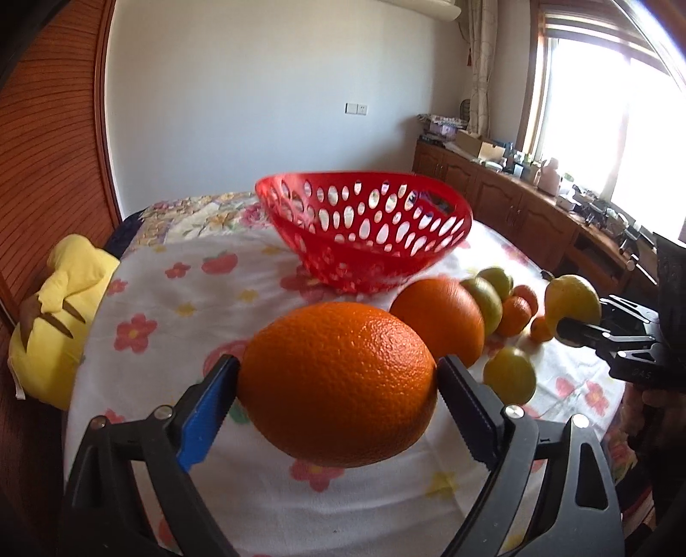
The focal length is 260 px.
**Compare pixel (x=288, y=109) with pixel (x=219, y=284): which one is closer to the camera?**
pixel (x=219, y=284)

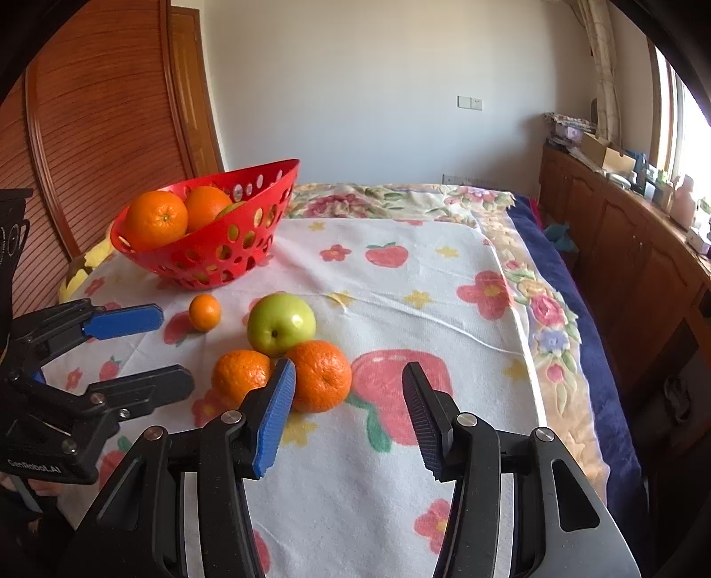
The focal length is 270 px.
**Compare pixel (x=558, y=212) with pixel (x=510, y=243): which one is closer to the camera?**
pixel (x=510, y=243)

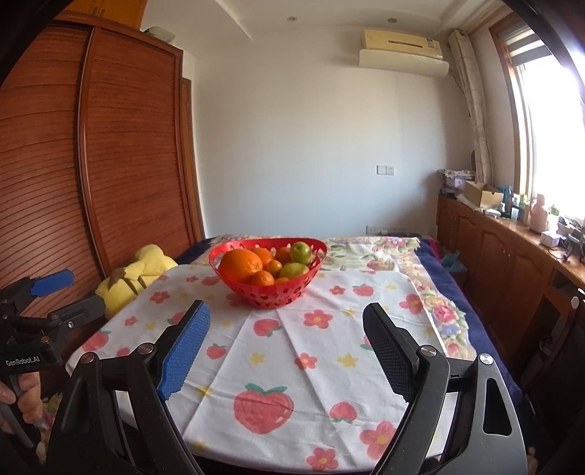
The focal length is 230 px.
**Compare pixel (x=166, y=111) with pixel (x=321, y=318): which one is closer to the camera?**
pixel (x=321, y=318)

